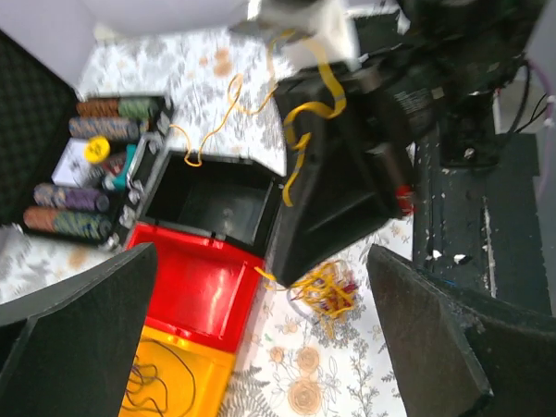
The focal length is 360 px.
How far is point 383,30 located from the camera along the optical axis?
594 millimetres

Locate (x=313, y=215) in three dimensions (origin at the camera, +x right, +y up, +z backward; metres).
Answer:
(0.021, -0.004, -0.219)

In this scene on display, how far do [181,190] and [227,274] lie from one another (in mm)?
152

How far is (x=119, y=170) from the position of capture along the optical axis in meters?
0.620

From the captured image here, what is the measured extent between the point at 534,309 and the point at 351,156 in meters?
0.337

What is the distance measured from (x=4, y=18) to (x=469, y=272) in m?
0.869

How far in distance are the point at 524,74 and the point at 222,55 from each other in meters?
0.503

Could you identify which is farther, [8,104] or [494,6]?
[8,104]

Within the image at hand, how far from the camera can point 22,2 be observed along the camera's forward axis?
67.4 centimetres

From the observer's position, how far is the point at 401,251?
46.4cm

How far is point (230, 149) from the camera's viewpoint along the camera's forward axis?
602mm

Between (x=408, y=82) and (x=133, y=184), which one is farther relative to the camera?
(x=133, y=184)

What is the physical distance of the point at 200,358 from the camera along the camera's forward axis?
47.0 cm

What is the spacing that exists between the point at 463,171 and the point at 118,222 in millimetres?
504

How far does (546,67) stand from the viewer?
518mm

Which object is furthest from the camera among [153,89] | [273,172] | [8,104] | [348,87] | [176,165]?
[153,89]

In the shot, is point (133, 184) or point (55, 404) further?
point (133, 184)

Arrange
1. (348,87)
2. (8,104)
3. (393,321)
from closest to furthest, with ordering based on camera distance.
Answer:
(393,321), (348,87), (8,104)

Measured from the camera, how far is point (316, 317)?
1.500 feet

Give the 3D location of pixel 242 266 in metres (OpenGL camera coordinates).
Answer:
(-0.045, -0.074, -0.464)

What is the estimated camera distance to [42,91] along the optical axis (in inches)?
25.54

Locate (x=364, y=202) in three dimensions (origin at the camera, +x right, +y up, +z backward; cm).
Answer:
(5.3, 0.4, -22.5)

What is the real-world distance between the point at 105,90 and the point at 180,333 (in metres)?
0.583
